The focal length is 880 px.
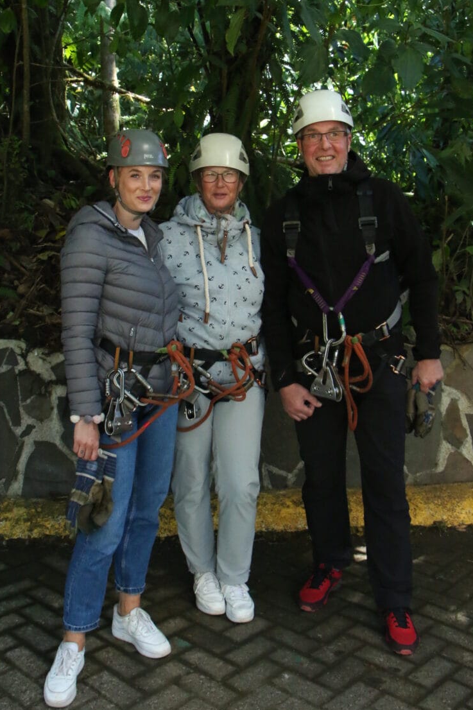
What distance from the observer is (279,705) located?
126 inches

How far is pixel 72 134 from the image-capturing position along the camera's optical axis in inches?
240

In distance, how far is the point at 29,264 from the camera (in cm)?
504

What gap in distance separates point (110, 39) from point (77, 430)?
3.52 m

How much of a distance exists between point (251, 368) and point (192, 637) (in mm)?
1136

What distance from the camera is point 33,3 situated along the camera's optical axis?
507 cm

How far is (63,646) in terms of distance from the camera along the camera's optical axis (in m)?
3.32

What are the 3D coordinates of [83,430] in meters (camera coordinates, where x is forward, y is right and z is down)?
(3.19, -0.56, 0.27)

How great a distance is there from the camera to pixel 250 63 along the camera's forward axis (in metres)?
4.48

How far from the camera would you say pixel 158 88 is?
4777mm

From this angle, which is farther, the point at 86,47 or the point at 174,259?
the point at 86,47

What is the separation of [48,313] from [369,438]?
6.70ft

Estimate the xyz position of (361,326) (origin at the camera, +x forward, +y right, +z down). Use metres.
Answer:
(3.62, 0.51, -0.12)

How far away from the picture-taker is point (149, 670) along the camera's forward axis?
3427mm

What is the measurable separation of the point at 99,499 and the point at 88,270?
83cm

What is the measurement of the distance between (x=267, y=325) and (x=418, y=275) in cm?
67

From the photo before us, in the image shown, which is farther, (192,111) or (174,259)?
(192,111)

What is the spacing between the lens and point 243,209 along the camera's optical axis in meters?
3.76

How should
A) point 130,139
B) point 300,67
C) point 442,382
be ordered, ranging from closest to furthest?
1. point 130,139
2. point 300,67
3. point 442,382

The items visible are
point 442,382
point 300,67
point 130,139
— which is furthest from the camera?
point 442,382

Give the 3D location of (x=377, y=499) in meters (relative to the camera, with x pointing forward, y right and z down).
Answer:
(3.69, 0.59, 0.60)

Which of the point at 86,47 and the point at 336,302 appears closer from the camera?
the point at 336,302

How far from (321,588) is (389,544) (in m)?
0.46
